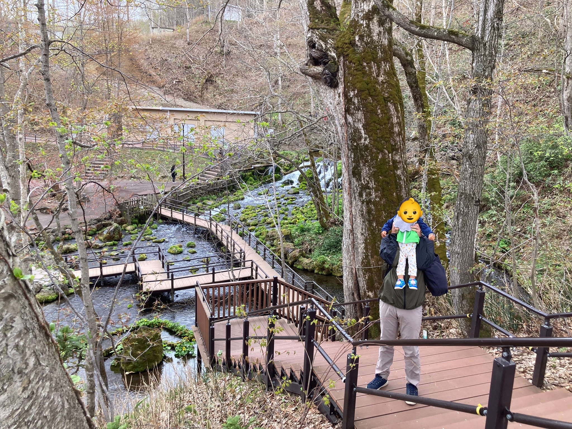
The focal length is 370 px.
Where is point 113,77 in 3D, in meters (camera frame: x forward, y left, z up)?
(21.12, 9.76, 7.73)

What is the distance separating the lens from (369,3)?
17.7 feet

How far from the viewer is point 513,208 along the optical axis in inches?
533

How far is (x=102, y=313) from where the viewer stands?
11789 millimetres

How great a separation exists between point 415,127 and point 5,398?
15.6 m

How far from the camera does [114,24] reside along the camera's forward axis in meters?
22.9

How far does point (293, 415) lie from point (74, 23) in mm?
10674

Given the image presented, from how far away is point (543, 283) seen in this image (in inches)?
281

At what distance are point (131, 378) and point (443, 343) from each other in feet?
29.0

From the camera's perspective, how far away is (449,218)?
33.1 ft

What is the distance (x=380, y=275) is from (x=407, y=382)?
213 cm

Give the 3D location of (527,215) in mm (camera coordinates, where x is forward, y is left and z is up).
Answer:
(12711, -8220, -33)

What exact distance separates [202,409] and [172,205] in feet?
62.1

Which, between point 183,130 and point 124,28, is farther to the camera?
point 124,28

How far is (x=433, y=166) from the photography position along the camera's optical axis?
8.20 meters

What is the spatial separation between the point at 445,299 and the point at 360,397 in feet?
13.9

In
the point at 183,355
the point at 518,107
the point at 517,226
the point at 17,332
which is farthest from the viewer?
the point at 517,226

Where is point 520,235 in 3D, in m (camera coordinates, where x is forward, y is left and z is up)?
(12.04, -7.54, -0.67)

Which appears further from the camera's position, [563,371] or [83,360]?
[83,360]

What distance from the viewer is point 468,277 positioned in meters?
5.89

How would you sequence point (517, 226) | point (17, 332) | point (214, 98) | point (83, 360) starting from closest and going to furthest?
point (17, 332) < point (83, 360) < point (517, 226) < point (214, 98)

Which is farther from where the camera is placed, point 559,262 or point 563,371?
point 559,262

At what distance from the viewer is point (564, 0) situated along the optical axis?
39.9 feet
